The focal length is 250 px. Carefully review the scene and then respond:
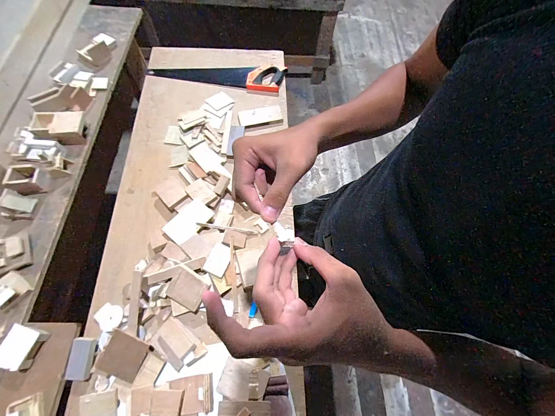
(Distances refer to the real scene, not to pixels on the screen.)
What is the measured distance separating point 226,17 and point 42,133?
130.6cm

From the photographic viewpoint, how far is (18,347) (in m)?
0.53

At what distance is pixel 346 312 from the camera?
20.3cm

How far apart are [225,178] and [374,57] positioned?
6.518ft

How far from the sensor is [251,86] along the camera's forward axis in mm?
910

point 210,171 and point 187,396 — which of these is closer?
point 187,396

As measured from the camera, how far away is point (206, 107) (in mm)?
872

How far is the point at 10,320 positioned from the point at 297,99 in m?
1.85

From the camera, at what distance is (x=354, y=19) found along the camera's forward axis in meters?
2.14

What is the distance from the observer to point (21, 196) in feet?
2.18

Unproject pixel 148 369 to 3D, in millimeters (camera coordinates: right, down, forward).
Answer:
(-292, 365, 562)

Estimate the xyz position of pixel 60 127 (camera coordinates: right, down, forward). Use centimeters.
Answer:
(-64.3, -23.8, 73.7)

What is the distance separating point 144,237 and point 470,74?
2.522 ft

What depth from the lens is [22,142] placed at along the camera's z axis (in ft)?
2.38

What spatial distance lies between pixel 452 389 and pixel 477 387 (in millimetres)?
24

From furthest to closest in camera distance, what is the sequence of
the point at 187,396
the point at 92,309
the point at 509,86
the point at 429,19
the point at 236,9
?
the point at 429,19
the point at 236,9
the point at 92,309
the point at 187,396
the point at 509,86

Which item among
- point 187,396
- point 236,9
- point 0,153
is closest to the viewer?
point 187,396

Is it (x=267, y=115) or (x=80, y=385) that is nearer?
(x=80, y=385)

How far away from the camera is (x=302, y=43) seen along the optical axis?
168.2 cm

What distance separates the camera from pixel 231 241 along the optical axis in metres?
0.66

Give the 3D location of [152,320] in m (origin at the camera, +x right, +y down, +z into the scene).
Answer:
(-0.310, 0.280, 0.615)

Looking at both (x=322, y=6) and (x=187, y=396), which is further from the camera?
(x=322, y=6)

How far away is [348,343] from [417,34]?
268.1 cm
